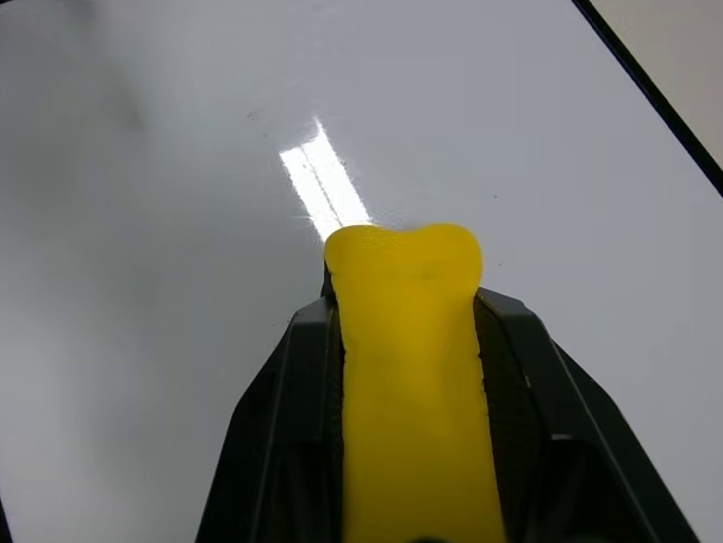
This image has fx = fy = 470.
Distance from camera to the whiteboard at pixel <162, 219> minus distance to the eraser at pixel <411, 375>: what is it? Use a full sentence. The whiteboard at pixel <162, 219> is farther from the camera than the eraser at pixel <411, 375> by 4.3 centimetres.
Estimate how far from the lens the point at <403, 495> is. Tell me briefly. The point at <403, 495> is at a depth of 7.1 centimetres.
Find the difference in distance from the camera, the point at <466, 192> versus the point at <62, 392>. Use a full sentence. From the camera, the point at <466, 192> is more distant than the point at <62, 392> by 2.1 centimetres.
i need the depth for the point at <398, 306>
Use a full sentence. The distance between the lens and the point at <398, 306> is 8.9 centimetres.
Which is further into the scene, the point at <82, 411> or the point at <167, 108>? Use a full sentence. Of the point at <82, 411> and the point at <167, 108>, the one with the larger depth is the point at <167, 108>.
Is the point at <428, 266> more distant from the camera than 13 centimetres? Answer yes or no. No
